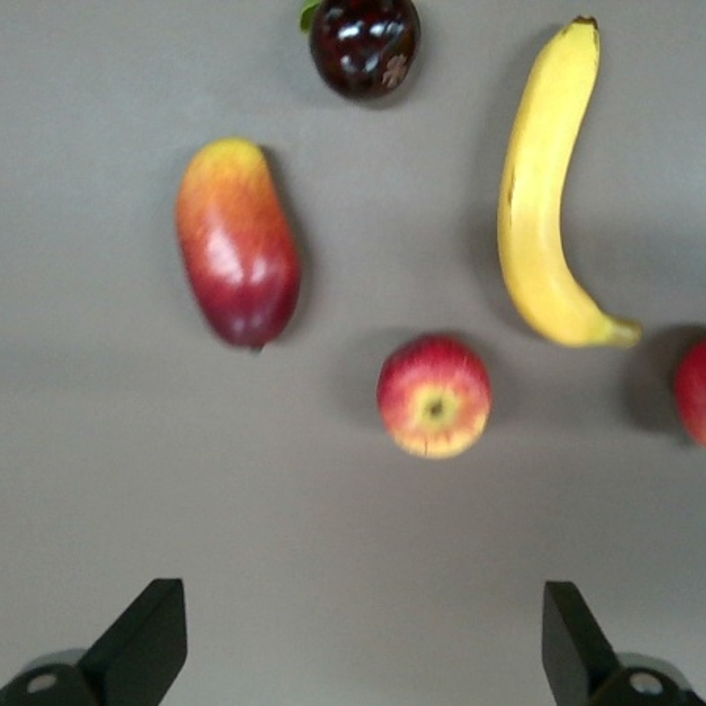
Q: After a 180-degree roll of the camera about its lens axis, is the apple near [433, 396] pictured to the right or left of the banana near [545, 196]?
A) right
B) left
A: A
Q: Camera's view: is rightward or leftward the way to push the banana near [545, 196] so it ends up touching the apple near [433, 396]?
A) rightward
B) leftward
A: B
